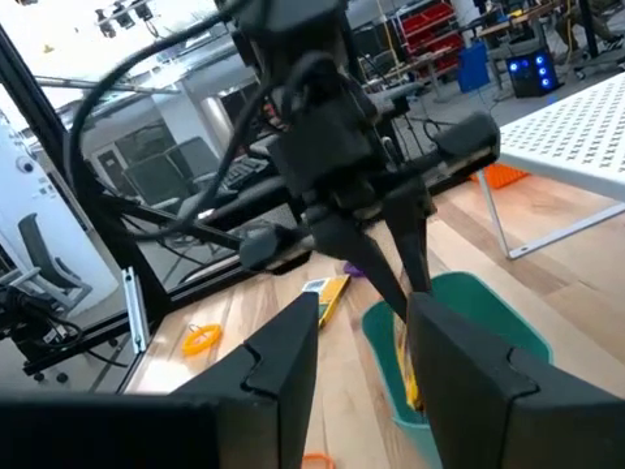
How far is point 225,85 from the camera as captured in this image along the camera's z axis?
14.054 feet

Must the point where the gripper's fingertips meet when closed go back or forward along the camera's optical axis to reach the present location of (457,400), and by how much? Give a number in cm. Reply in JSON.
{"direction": "back", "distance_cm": 3.5}

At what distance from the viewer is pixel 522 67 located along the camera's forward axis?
4318mm

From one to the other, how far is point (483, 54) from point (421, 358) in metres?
5.563

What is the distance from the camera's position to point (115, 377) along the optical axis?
621 mm

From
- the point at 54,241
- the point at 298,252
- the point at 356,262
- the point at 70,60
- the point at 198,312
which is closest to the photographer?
the point at 356,262

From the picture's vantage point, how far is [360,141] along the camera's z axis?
0.233 meters

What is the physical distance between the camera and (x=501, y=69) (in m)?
4.803

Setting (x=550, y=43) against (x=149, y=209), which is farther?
(x=550, y=43)

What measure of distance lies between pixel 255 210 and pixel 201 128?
344.4cm

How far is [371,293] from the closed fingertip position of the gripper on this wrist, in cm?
42.1

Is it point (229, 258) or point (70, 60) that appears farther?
point (70, 60)

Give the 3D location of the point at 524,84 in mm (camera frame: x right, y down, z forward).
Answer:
(2215, -1574, 4364)

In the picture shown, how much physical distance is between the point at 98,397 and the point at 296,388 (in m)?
0.041

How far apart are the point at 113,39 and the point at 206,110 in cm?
104.2

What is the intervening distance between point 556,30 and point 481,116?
5.321 m

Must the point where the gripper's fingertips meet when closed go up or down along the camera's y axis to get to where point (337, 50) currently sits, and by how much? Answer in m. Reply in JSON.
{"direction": "up", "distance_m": 0.128}

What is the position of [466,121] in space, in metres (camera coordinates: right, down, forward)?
(0.091, -0.067, 0.249)

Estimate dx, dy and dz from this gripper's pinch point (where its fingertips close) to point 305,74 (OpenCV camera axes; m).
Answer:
(-0.018, -0.112, 0.139)

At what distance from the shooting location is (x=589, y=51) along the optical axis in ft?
13.765

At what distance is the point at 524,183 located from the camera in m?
0.620

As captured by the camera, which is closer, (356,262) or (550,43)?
(356,262)

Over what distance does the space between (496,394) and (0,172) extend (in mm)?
4132

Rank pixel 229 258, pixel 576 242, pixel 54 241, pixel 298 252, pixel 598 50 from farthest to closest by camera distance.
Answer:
pixel 598 50
pixel 54 241
pixel 229 258
pixel 576 242
pixel 298 252

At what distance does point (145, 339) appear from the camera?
2.214 feet

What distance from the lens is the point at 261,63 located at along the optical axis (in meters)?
0.259

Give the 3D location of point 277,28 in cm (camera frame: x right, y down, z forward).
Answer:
(-1.8, -10.8, 22.3)
